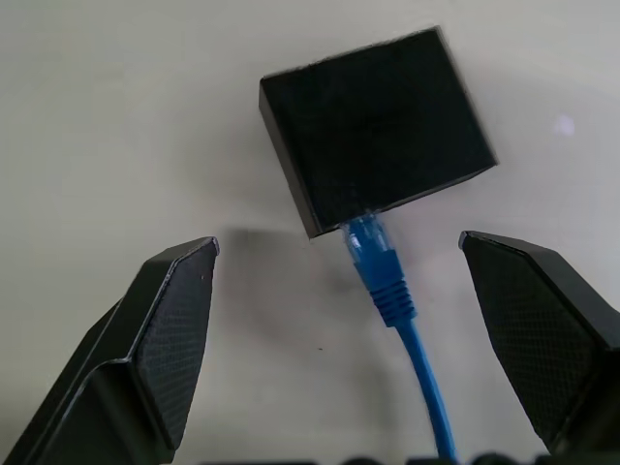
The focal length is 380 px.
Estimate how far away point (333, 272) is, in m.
0.114
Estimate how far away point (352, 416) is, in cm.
10.7
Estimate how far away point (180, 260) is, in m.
0.077
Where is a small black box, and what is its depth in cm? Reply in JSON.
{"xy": [373, 128], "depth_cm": 10.2}
